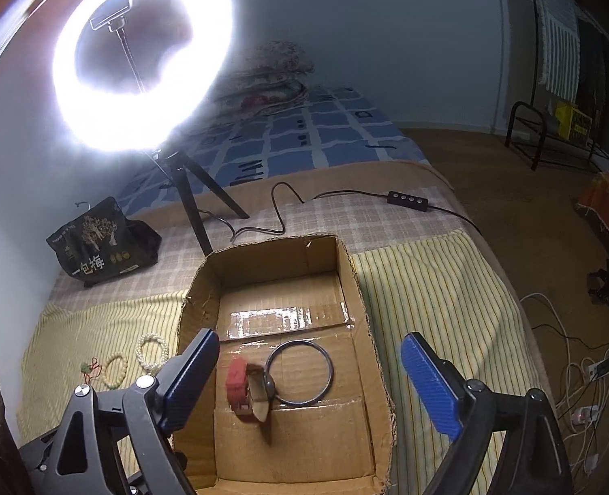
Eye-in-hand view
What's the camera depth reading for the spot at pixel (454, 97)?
1251 mm
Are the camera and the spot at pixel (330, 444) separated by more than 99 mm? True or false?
true
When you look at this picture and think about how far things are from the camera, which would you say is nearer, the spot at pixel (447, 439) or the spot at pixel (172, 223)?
the spot at pixel (447, 439)
